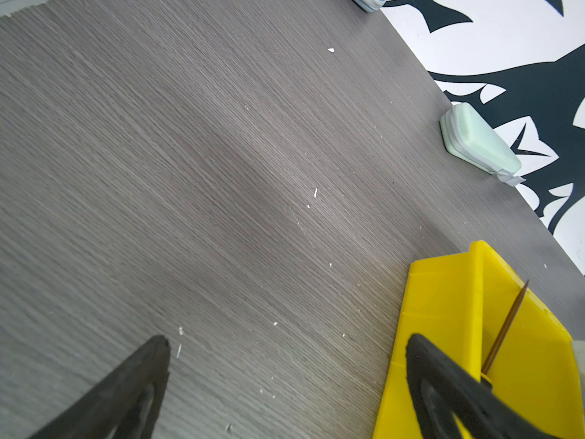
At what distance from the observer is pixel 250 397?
0.544 ft

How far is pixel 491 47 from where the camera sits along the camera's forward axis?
0.464 meters

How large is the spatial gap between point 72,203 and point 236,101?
0.493 feet

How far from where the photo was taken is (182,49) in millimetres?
209

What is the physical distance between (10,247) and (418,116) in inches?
19.11

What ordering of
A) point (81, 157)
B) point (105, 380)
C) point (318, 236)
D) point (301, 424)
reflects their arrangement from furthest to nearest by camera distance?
1. point (318, 236)
2. point (301, 424)
3. point (81, 157)
4. point (105, 380)

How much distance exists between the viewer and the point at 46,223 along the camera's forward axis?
0.431 ft

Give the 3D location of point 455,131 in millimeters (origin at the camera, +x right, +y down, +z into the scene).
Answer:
(259, -132, 408)

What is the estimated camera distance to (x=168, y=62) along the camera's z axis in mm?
199

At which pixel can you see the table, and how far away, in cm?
[152, 171], 17.0 cm

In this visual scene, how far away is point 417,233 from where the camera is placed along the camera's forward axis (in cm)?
31.5

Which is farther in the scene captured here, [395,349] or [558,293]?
[558,293]

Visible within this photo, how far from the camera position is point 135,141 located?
0.553 ft

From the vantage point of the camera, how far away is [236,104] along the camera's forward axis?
0.223 meters

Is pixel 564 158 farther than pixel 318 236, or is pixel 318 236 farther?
pixel 564 158

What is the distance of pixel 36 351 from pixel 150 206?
0.091 metres

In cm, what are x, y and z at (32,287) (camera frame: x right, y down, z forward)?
(-13.9, 3.4, 12.2)

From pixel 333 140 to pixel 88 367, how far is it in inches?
10.62
